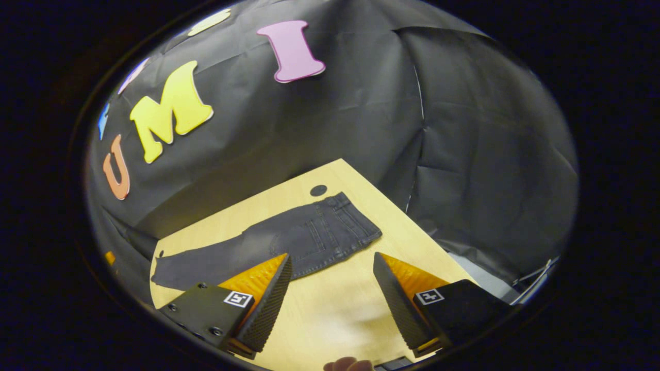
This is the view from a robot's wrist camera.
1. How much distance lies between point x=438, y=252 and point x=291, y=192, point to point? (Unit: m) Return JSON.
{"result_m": 0.452}
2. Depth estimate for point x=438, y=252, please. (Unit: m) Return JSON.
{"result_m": 0.227}
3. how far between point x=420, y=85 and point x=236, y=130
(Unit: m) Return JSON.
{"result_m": 0.706}
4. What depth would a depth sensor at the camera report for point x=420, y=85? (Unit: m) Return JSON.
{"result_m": 0.470}
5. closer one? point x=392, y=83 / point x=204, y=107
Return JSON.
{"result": "point x=204, y=107"}
